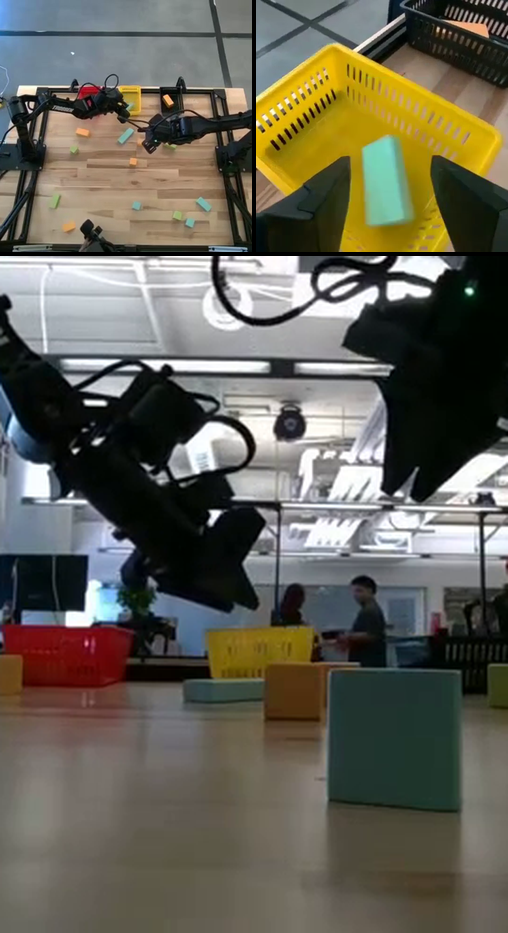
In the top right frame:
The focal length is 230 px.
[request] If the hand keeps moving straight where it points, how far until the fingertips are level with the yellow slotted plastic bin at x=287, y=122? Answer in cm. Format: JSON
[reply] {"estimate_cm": 8.1}
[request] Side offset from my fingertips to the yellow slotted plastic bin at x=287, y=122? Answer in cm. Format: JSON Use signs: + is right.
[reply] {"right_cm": -8.1}
